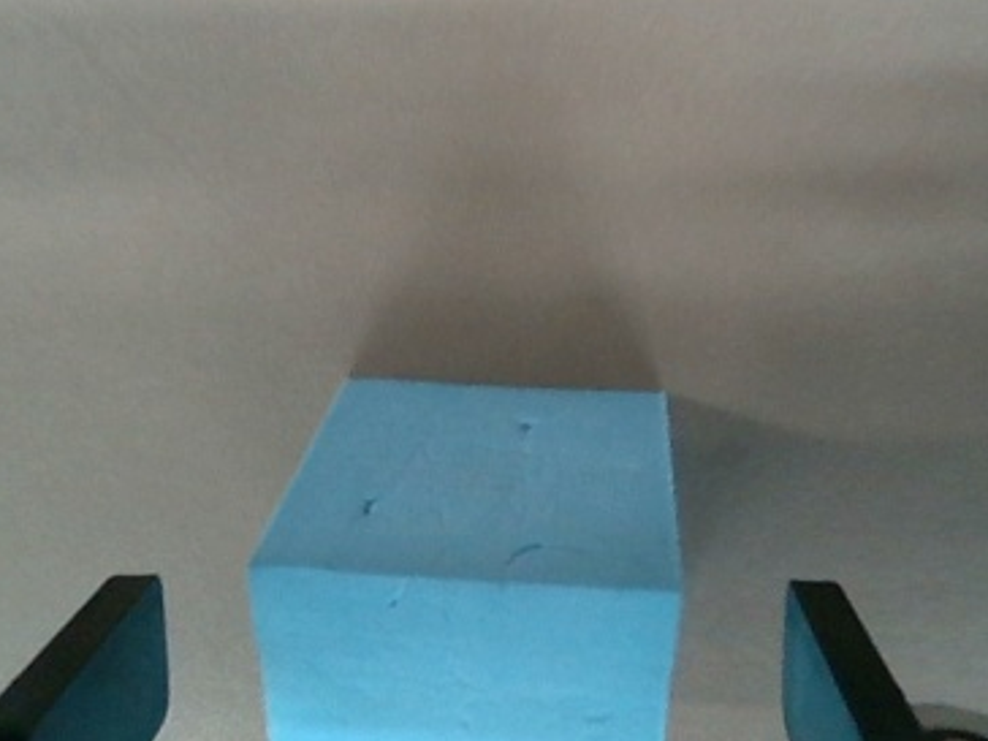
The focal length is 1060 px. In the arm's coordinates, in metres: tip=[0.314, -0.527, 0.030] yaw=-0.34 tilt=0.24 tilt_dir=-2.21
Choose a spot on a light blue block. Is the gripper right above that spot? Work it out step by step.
Light blue block: at (468, 650)
Where the gripper would land: (474, 640)
Gap right in the picture ≈ 0.002 m
Gap up in the picture ≈ 0.012 m
Picture right, in the arm's axes = (cos(yaw), sin(yaw)) = (cos(-0.34), sin(-0.34)) = (0.943, -0.333)
Picture up, in the arm's axes = (-sin(yaw), cos(yaw)) = (0.333, 0.943)
Move = gap right * picture right + gap up * picture up = 0.002 * (0.943, -0.333) + 0.012 * (0.333, 0.943) = (0.006, 0.011) m
Target = tip + move = (0.314, -0.527) + (0.006, 0.011) = (0.320, -0.516) m
Distance to move = sqrt(0.006^2 + 0.011^2) = 0.013 m
Lined up (within 0.02 m)? 0.013 < 0.02, so yes
